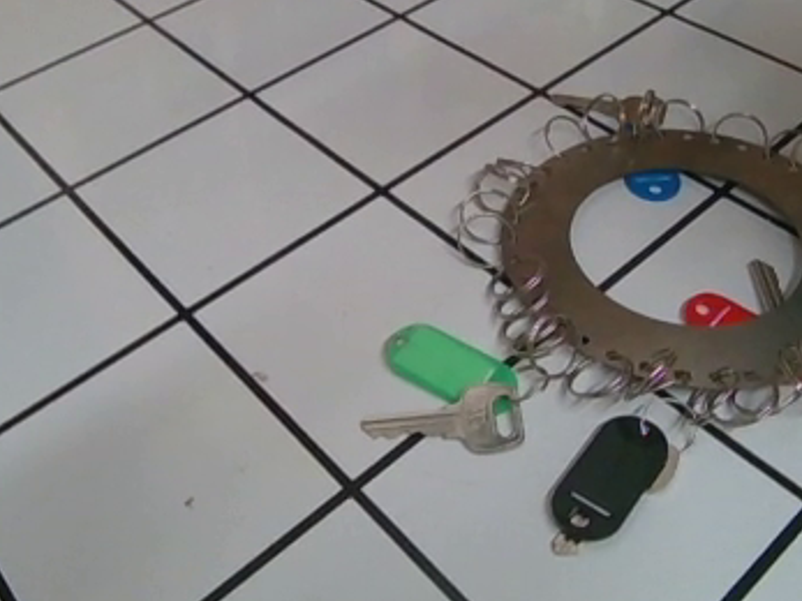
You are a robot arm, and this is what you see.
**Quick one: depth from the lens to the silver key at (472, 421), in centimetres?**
roughly 30.2 centimetres

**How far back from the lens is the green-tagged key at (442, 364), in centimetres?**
roughly 31.8 centimetres

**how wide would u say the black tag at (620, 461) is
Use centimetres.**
roughly 2.2 centimetres

